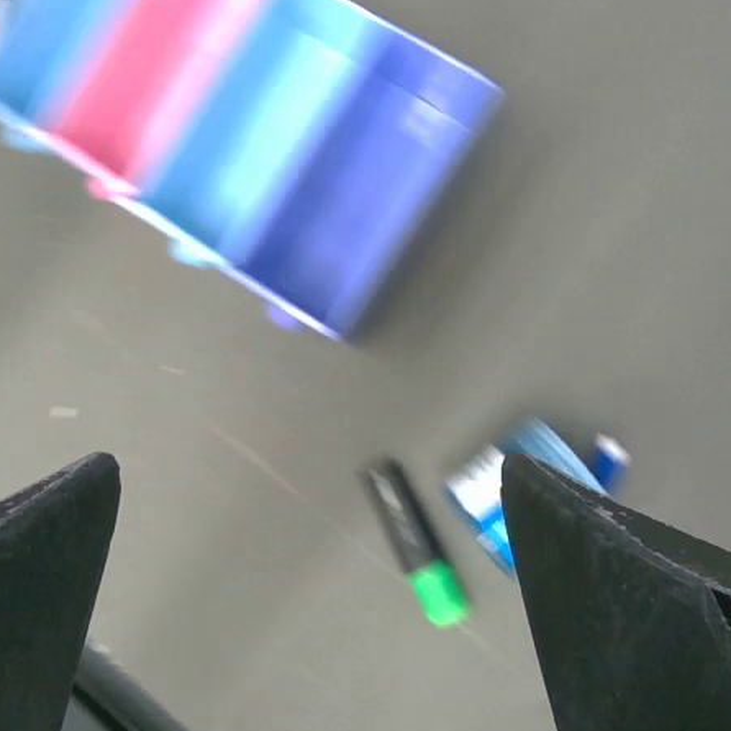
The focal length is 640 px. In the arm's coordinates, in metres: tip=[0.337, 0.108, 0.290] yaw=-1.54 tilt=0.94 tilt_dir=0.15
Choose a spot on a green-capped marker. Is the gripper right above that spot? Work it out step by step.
Green-capped marker: at (435, 584)
Spot straight below the gripper: (380, 435)
Gap right in the image ≈ 0.036 m
Gap up in the image ≈ -0.092 m
Image right, in the arm's axes = (cos(yaw), sin(yaw)) = (cos(-1.54), sin(-1.54)) = (0.031, -1.000)
Image up, in the arm's axes = (-sin(yaw), cos(yaw)) = (1.000, 0.031)
Move = gap right × image right + gap up × image up = 0.036 × (0.031, -1.000) + (-0.092) × (1.000, 0.031) = (-0.091, -0.039) m
Goal = tip + move = (0.337, 0.108) + (-0.091, -0.039) = (0.246, 0.069) m
Length of the move = √((-0.091)² + (-0.039)²) = 0.099 m
Lined up (within 0.02 m)? 0.099 ≥ 0.02, so no
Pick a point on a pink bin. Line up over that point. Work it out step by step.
Pink bin: at (151, 76)
Spot straight below the gripper: (380, 435)
Gap right in the image ≈ -0.159 m
Gap up in the image ≈ 0.248 m
Image right, in the arm's axes = (cos(yaw), sin(yaw)) = (cos(-1.54), sin(-1.54)) = (0.031, -1.000)
Image up, in the arm's axes = (-sin(yaw), cos(yaw)) = (1.000, 0.031)
Move = gap right × image right + gap up × image up = -0.159 × (0.031, -1.000) + 0.248 × (1.000, 0.031) = (0.243, 0.167) m
Goal = tip + move = (0.337, 0.108) + (0.243, 0.167) = (0.580, 0.275) m
Length of the move = √(0.243² + 0.167²) = 0.295 m
Lined up before moving (within 0.02 m)? 0.295 ≥ 0.02, so no
